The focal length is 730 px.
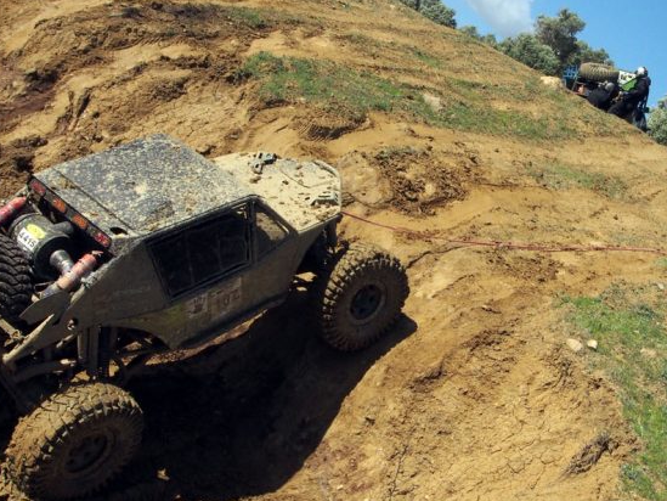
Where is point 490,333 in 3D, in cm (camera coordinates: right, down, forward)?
(167, 89, 759)

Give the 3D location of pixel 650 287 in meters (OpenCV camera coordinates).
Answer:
(4.14, 0.49, 9.04)

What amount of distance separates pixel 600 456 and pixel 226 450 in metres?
3.47

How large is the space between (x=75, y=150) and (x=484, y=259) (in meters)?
6.04

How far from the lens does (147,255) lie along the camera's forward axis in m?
5.98

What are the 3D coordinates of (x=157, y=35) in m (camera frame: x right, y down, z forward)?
(-3.10, -3.84, 13.41)

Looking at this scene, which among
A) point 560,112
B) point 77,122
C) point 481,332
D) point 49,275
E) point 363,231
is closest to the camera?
point 49,275

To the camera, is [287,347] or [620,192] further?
[620,192]

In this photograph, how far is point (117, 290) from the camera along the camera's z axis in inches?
233

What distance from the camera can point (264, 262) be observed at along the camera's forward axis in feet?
22.2

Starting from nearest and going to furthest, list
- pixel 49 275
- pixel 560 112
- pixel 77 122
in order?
1. pixel 49 275
2. pixel 77 122
3. pixel 560 112

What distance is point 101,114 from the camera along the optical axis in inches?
459

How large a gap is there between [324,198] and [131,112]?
17.9ft

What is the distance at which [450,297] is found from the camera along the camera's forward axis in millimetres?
8293

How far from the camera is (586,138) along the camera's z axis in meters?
16.4

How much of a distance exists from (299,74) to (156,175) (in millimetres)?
6875

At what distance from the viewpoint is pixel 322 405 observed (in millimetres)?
7470

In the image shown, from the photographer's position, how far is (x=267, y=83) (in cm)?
1243

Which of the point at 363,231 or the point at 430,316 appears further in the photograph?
the point at 363,231

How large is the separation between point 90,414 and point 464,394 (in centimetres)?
341

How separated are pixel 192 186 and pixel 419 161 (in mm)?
5299

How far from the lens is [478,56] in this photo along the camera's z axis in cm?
1990
